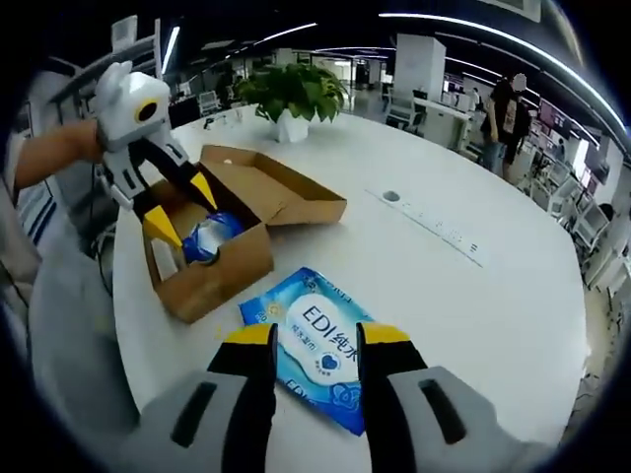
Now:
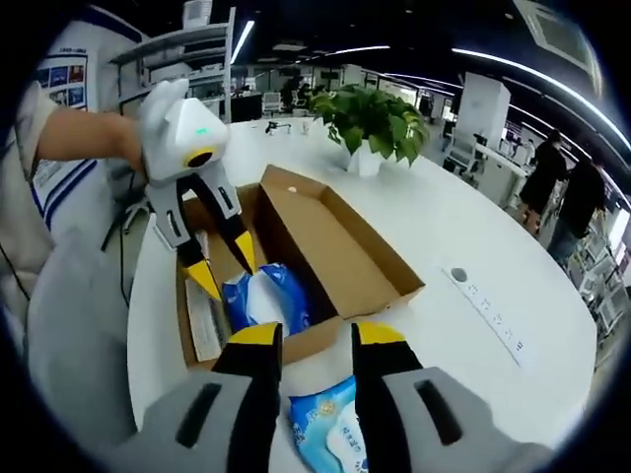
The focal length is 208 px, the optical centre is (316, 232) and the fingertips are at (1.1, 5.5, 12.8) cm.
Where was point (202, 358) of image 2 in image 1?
[164, 278]
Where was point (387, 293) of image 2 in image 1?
[314, 212]
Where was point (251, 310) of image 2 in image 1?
[202, 244]
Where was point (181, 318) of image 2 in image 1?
[149, 261]
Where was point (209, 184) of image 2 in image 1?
[157, 143]
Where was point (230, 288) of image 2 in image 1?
[186, 240]
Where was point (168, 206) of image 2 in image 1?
[123, 166]
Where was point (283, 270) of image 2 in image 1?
[225, 215]
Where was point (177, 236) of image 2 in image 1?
[133, 189]
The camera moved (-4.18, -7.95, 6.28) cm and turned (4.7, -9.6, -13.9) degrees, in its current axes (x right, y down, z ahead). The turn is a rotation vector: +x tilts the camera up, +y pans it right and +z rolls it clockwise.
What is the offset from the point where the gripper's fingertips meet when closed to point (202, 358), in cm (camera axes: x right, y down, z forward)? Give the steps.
In image 1: (164, 278)
Lens distortion: too large to triangulate
Depth by eye: about 15.1 cm
Right of the camera: about -10.9 cm
Down from the camera: about 12.1 cm
From the fingertips = (right, down, depth) - fingertips = (-10.9, 12.1, 15.1) - (1.1, 5.5, 12.8) = (-12.0, 6.6, 2.3) cm
Between the fingers? no
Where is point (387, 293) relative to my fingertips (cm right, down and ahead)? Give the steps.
In image 1: (314, 212)
Lens distortion: too large to triangulate
Depth by eye: about 27.2 cm
Right of the camera: about 10.1 cm
Down from the camera: about 8.5 cm
From the fingertips = (right, down, depth) - fingertips = (10.1, 8.5, 27.2) - (1.1, 5.5, 12.8) = (9.0, 3.0, 14.4) cm
Between the fingers? no
